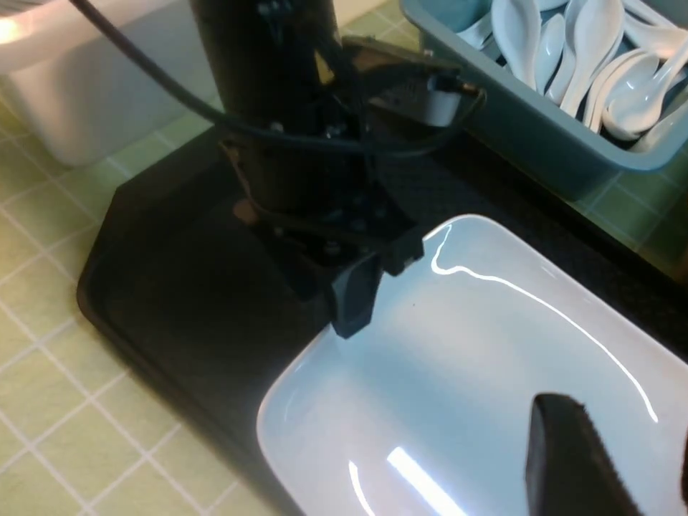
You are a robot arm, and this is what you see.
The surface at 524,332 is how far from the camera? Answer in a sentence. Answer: The camera depth at the surface at 524,332 is 16.3 in.
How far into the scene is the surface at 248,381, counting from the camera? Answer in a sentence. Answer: The surface at 248,381 has a depth from the camera of 15.5 in.
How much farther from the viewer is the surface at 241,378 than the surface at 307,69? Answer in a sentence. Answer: The surface at 241,378 sits deeper in the scene than the surface at 307,69, by 4.7 in.
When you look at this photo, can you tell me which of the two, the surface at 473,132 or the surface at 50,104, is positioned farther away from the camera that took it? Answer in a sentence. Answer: Between the surface at 473,132 and the surface at 50,104, the more distant from the lens is the surface at 473,132.
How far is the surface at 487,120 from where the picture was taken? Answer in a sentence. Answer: The surface at 487,120 has a depth from the camera of 18.1 in.
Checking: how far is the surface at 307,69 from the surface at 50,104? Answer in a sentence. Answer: The estimated distance from the surface at 50,104 to the surface at 307,69 is 8.4 in.
